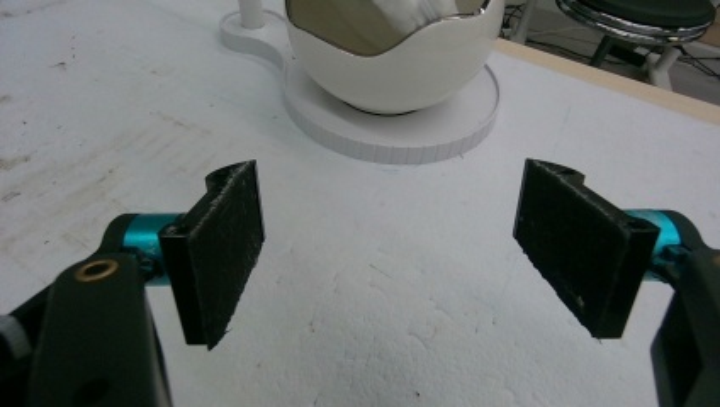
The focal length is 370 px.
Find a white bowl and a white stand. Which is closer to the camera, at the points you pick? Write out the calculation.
White bowl: pixel (393, 80), depth ≈ 20.4 cm
White stand: pixel (427, 136), depth ≈ 24.3 cm
Compare the depths: 20.4 < 24.3
Closer to the camera: white bowl
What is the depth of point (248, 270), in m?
0.100
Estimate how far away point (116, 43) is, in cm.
32.1
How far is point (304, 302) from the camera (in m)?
0.177
